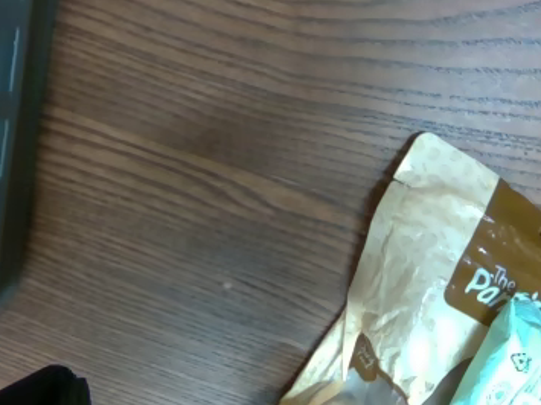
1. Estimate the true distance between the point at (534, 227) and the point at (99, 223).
Roughly 21.5 centimetres.
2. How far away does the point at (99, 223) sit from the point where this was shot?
I'd say 26.5 centimetres.
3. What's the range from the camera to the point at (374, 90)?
Estimated at 23.2 centimetres.
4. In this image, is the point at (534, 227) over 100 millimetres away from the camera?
Yes
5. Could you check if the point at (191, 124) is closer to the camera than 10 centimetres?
No
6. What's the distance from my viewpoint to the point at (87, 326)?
27.8 centimetres or so.
